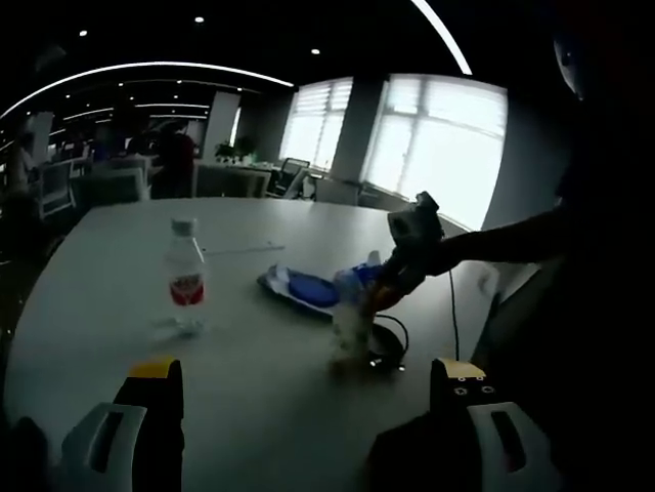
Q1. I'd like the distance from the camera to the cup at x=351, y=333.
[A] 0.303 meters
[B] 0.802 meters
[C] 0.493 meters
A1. A

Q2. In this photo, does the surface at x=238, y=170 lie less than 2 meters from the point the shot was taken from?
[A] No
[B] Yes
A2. B

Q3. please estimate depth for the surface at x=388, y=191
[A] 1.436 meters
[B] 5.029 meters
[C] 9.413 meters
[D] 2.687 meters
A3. D

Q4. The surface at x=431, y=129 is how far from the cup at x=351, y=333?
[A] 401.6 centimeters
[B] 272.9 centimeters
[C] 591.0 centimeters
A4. B

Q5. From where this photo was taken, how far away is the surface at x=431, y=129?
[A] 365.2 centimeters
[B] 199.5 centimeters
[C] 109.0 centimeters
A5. B

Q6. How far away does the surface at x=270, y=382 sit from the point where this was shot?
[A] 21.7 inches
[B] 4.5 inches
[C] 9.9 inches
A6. C

